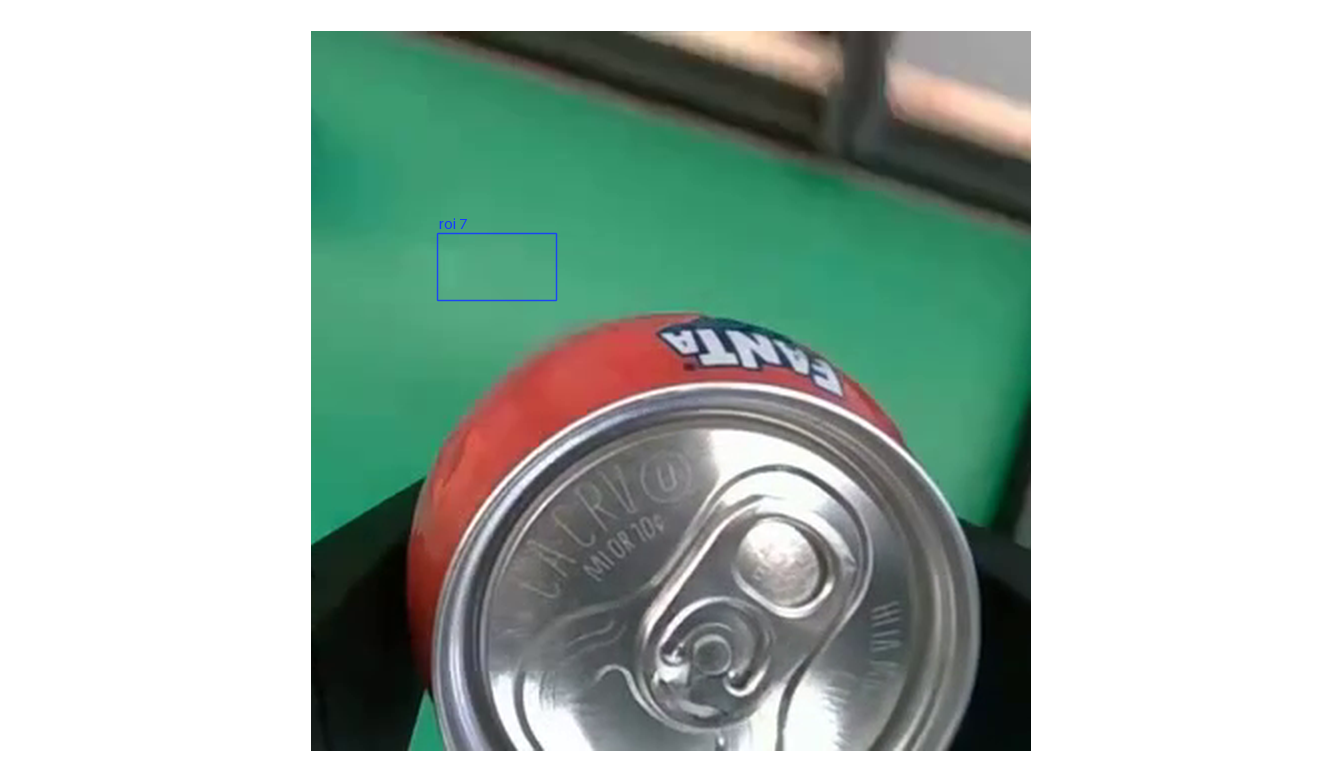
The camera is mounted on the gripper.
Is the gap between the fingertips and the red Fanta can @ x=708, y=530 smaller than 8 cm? yes
